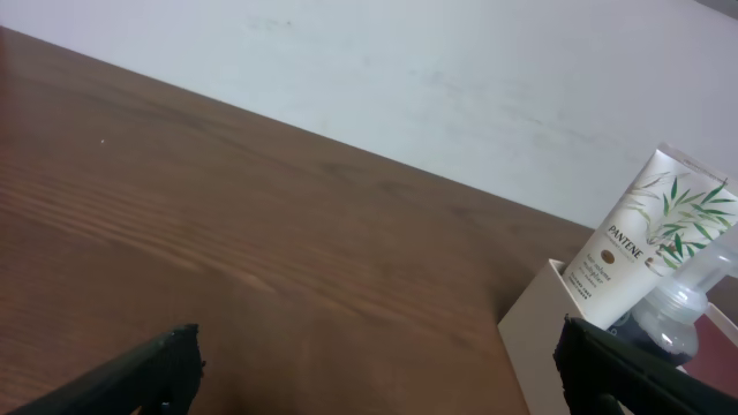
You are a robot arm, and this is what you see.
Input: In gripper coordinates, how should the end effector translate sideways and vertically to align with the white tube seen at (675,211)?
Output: right 20.4 centimeters, down 3.9 centimeters
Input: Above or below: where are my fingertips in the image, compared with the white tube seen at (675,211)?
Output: below
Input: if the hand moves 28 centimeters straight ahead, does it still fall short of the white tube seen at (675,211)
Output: no
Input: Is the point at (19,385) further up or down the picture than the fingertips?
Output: down
